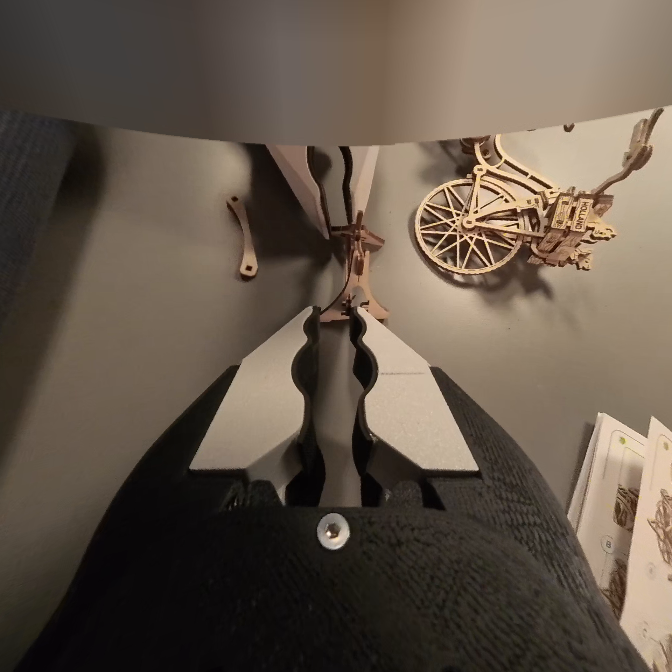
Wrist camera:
**Question:** what depth is the sub-assembly at pixel (x=358, y=265) at
**Answer:** 155 millimetres

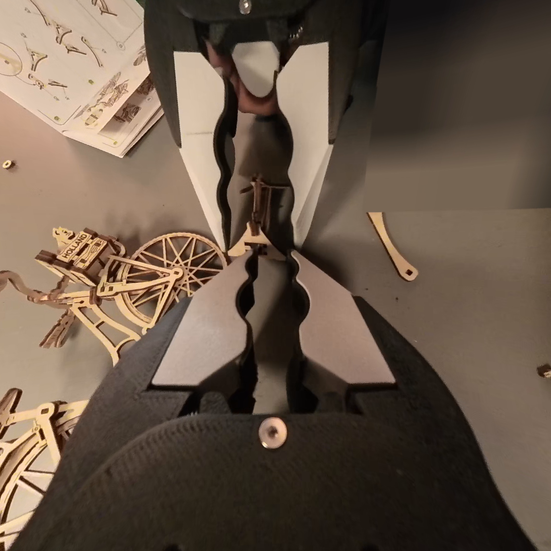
**Question:** what depth is the built wooden bicycle at pixel (x=119, y=280) at
**Answer:** 146 millimetres

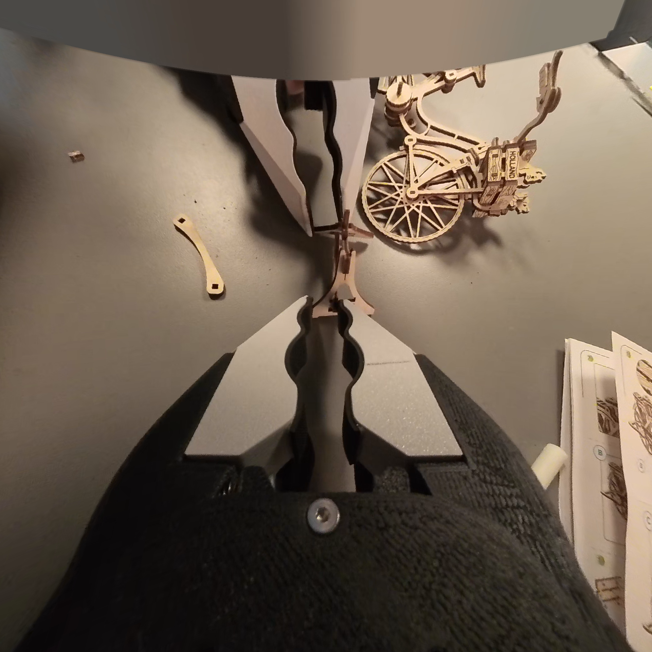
**Question:** what depth is the spot at pixel (x=108, y=190) at
**Answer:** 163 millimetres

